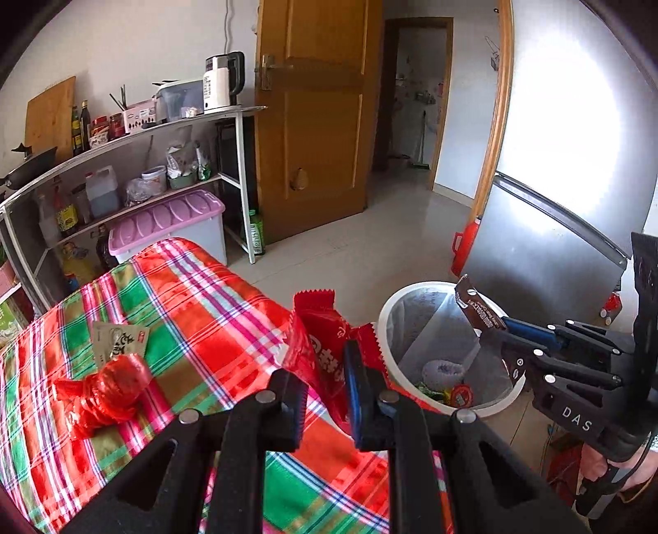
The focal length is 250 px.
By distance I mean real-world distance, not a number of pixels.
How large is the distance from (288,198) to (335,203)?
34.6cm

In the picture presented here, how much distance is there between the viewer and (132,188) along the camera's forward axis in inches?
32.17

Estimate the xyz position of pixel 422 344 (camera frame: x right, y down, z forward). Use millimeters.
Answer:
(181, 117, 440)

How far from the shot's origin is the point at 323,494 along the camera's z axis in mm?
134

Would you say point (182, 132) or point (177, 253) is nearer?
point (177, 253)

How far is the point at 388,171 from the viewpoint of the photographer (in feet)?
8.936

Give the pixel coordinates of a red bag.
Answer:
(107, 390)

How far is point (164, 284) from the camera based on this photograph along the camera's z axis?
292mm

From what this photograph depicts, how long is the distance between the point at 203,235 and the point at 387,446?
1055mm

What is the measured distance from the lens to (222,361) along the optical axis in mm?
216

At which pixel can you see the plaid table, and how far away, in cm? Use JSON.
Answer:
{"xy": [198, 304], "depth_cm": 27.1}

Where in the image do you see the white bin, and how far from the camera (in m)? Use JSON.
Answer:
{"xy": [411, 312], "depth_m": 0.406}

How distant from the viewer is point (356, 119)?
121.6 centimetres

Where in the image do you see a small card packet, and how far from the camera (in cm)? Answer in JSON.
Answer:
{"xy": [117, 339], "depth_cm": 20.3}

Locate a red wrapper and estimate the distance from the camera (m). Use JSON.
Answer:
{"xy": [319, 333], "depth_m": 0.113}

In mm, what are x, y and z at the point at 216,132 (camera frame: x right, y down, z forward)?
(-566, -779, 1053)

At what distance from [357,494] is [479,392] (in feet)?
1.085

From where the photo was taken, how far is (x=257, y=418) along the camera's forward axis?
0.209 ft

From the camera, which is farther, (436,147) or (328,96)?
(436,147)

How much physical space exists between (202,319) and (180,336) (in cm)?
3.2

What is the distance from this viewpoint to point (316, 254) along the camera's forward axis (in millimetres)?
1271

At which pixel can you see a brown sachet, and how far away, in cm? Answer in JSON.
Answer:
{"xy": [473, 308], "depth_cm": 15.5}

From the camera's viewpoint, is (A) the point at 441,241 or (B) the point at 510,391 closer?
(B) the point at 510,391
